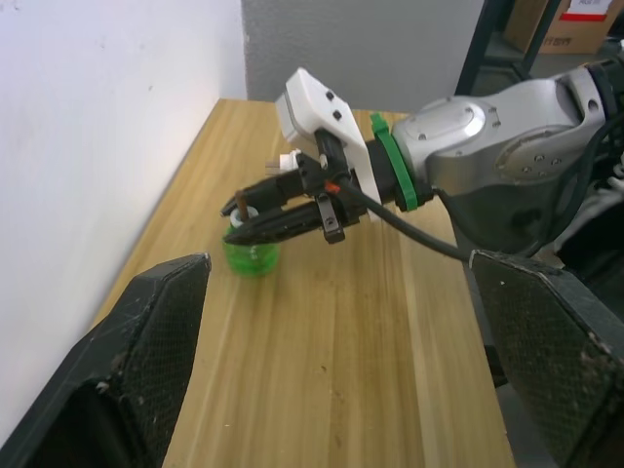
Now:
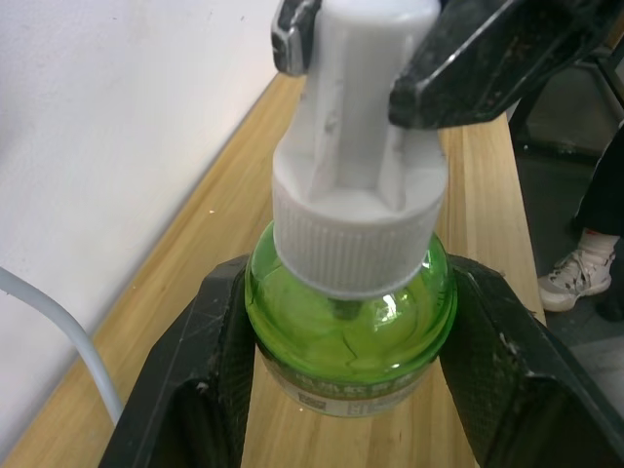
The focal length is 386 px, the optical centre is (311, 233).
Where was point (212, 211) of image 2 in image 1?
hidden
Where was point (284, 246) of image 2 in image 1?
moved
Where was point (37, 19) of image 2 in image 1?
out of view
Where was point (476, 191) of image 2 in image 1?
hidden
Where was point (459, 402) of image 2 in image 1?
on the gripper
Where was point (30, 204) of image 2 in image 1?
out of view
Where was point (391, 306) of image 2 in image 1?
out of view
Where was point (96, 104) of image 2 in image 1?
out of view
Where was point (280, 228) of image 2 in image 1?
moved
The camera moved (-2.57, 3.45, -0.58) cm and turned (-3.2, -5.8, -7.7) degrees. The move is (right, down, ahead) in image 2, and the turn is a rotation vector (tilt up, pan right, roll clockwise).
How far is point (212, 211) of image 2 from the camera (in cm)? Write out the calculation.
Same point in image 1: hidden, so can't triangulate
Estimated depth ≈ 34.5 cm
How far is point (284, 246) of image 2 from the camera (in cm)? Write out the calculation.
Same point in image 1: it moved, so can't triangulate
Estimated depth ≈ 6.1 cm
